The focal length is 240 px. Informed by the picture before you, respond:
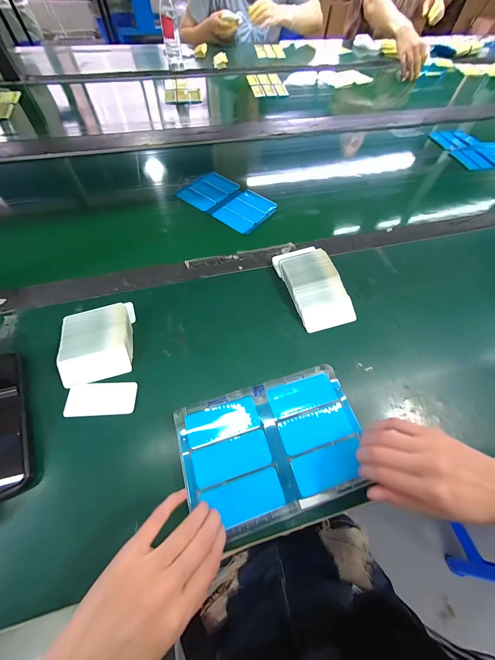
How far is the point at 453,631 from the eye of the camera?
2.507 ft

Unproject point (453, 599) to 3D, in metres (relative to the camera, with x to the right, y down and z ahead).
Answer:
(0.663, 0.868, 0.782)

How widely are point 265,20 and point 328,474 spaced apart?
174.0 centimetres

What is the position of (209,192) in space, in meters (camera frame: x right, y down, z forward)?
(-0.083, -0.300, 0.527)

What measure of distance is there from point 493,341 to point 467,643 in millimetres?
1040

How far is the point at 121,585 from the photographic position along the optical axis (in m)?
0.17

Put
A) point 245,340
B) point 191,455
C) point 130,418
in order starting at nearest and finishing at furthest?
1. point 191,455
2. point 130,418
3. point 245,340

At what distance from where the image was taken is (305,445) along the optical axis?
0.27 metres

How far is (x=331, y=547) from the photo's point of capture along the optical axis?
36.8 cm

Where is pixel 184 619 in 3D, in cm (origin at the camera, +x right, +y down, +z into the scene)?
(-4.3, 19.8, 16.6)

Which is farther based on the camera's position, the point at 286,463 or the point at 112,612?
the point at 286,463

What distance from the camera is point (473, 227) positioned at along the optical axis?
20.17 inches

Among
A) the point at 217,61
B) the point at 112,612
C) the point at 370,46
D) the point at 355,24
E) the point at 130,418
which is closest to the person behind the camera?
the point at 112,612

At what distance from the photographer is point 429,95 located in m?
1.15

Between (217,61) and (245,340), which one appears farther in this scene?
(217,61)

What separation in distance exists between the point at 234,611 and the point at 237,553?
0.06 meters

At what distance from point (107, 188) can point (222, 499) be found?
5.037ft

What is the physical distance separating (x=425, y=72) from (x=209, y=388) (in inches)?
58.99

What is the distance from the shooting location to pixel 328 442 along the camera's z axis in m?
0.28

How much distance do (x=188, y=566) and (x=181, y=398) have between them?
0.540 feet

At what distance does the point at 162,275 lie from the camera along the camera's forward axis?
15.81 inches

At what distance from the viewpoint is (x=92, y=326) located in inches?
13.05
